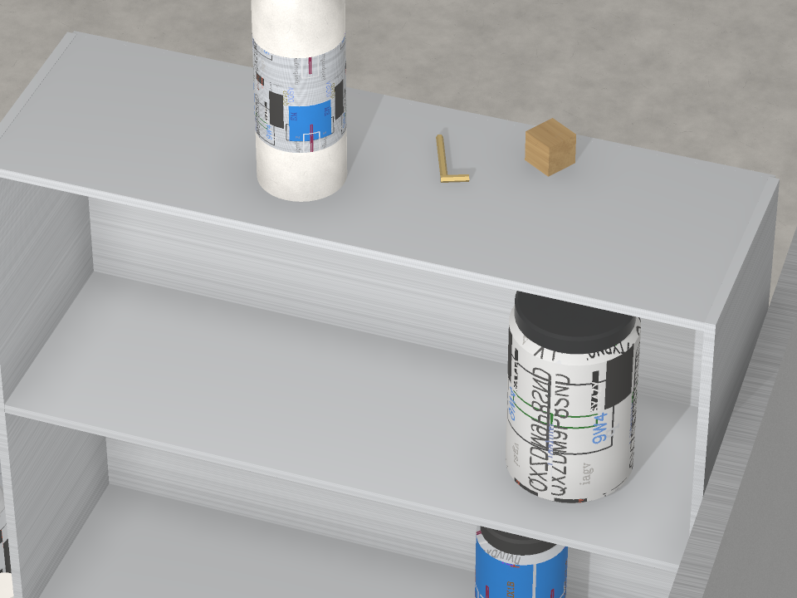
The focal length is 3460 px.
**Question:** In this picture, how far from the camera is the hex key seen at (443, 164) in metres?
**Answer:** 2.30

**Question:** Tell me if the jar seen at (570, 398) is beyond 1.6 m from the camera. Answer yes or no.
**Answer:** yes

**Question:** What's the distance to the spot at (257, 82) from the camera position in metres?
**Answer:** 2.23

